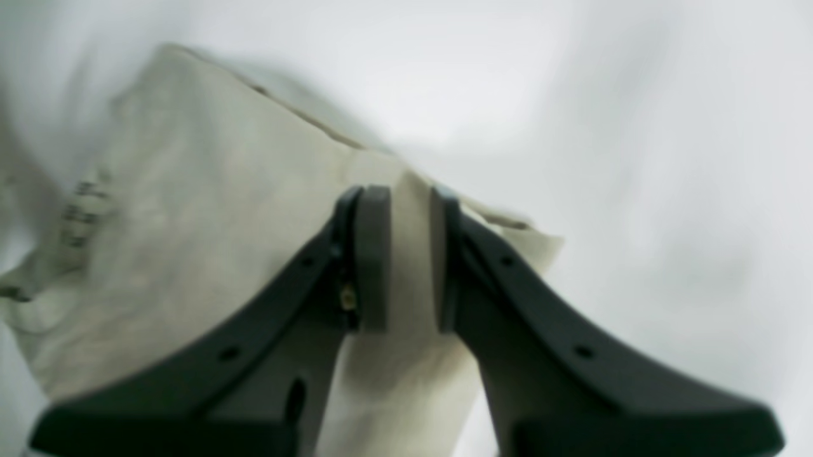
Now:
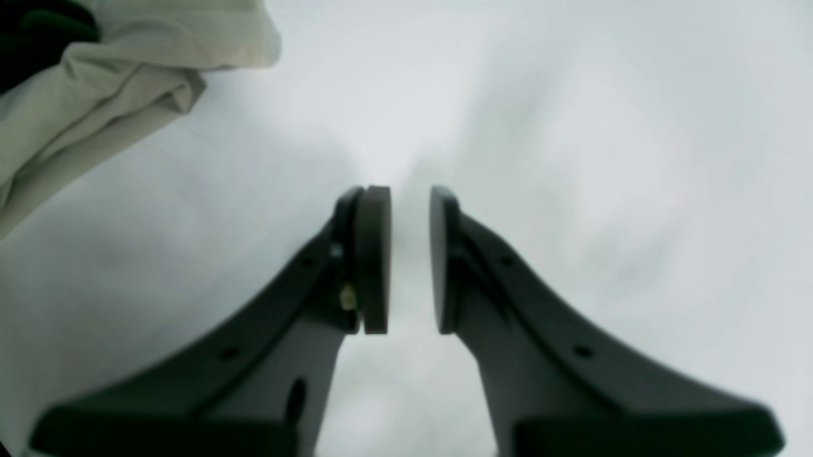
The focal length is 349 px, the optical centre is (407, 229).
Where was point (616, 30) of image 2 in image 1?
[620, 190]
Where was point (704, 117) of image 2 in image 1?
[743, 299]
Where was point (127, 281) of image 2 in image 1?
hidden
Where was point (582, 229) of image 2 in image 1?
hidden
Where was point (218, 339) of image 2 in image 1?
on the gripper
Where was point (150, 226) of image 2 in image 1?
hidden
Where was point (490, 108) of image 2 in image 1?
hidden
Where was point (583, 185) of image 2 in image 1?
hidden
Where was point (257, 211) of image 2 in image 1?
hidden
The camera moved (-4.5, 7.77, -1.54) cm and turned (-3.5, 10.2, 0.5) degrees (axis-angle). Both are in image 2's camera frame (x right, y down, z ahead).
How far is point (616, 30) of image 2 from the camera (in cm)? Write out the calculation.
In image 1: (620, 190)
Lens distortion: small
Corrected for the turn = (620, 190) rotated by (3.5, -10.2, -0.5) degrees = (543, 171)
Shift in y = 171 - 30 = 141 px
Pixels from centre = 171 - 229 = -58 px
Depth = (focal length * move down - pixels from centre * move ahead) / shift = (349 * 7.77 - (-58) * (-1.54)) / 141 = (2711.73 - 89.32) / 141 = 2622.41 / 141 = 18.6 cm
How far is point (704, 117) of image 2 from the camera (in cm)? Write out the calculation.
In image 1: (743, 299)
Lens distortion: small
Corrected for the turn = (743, 299) rotated by (3.5, -10.2, -0.5) degrees = (638, 267)
Shift in y = 267 - 117 = 150 px
Pixels from centre = 267 - 229 = 38 px
Depth = (focal length * move down - pixels from centre * move ahead) / shift = (349 * 7.77 - 38 * (-1.54)) / 150 = (2711.73 - (-58.52)) / 150 = 2770.25 / 150 = 18.5 cm
